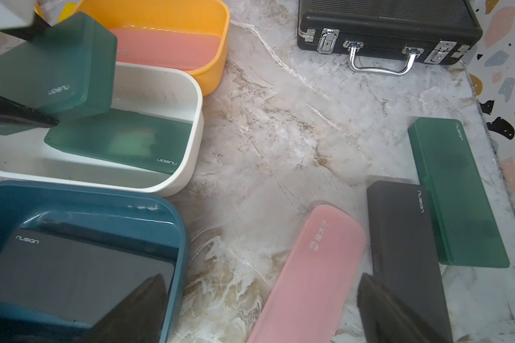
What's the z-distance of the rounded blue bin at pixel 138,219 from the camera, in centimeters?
27.9cm

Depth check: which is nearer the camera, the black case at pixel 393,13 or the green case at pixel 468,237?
the green case

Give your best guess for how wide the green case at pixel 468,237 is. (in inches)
3.0in

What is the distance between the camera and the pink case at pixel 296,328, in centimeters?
23.5cm

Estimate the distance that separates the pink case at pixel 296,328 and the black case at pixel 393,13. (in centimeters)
45.9cm

